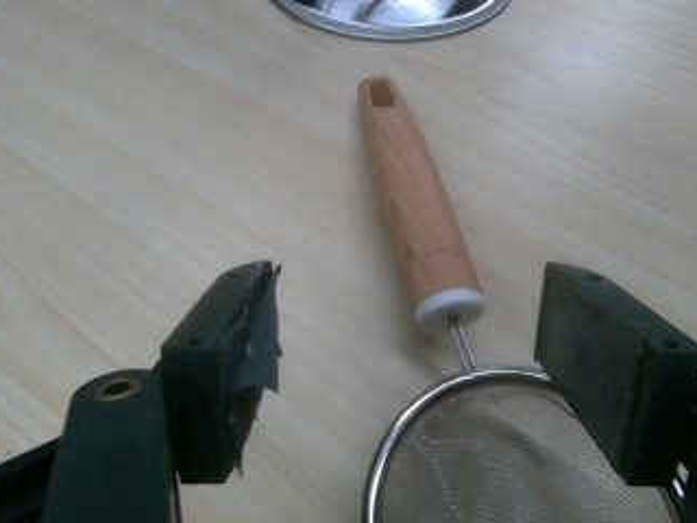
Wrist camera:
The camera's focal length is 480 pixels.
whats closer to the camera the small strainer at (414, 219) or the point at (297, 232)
small strainer at (414, 219)
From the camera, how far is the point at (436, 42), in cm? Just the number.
23.6
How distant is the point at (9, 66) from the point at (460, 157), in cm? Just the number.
21.4
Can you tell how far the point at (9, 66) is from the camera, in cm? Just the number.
22.6
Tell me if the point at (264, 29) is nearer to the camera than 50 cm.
yes
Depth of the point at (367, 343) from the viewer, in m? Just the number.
0.151
